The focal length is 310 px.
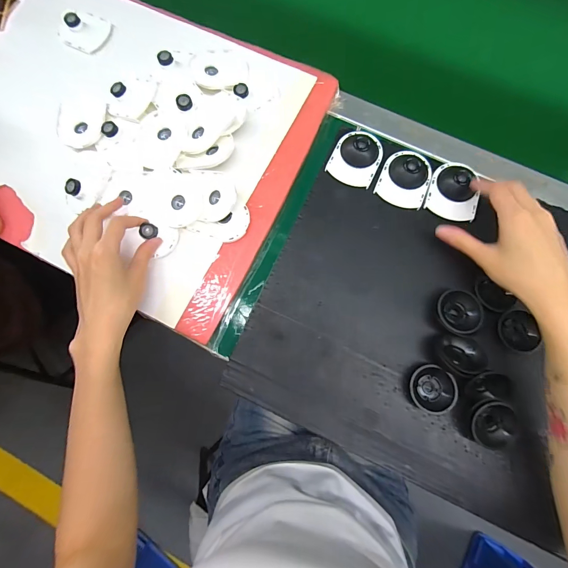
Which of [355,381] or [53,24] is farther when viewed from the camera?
[53,24]

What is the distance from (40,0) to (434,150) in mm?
613

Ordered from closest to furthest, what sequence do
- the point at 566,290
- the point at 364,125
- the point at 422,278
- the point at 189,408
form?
the point at 566,290 < the point at 422,278 < the point at 364,125 < the point at 189,408

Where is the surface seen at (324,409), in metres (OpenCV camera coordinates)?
(0.043, 0.133, 0.344)

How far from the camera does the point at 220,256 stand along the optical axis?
37.7 cm

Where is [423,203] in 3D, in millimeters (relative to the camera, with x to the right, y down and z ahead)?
(174, -100, 387)

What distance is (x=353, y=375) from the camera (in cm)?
35.6

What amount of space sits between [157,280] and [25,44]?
41.1 cm

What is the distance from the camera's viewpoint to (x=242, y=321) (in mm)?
376

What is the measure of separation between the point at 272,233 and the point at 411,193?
0.592ft

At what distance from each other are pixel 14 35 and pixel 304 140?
45.6 cm

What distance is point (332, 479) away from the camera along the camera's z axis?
0.424 metres

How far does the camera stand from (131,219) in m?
0.331

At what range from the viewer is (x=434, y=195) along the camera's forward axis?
38.6cm

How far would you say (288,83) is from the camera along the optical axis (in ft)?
1.354

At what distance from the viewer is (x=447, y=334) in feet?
1.145

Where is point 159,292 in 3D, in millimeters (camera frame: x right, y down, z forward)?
(-147, 9, 371)

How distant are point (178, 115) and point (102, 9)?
0.232m

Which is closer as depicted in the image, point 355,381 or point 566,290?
point 566,290

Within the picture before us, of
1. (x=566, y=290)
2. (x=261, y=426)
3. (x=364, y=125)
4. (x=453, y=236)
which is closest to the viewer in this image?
(x=566, y=290)

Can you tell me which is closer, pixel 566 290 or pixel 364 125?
pixel 566 290

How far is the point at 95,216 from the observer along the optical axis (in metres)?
0.329

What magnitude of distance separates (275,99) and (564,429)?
468 millimetres
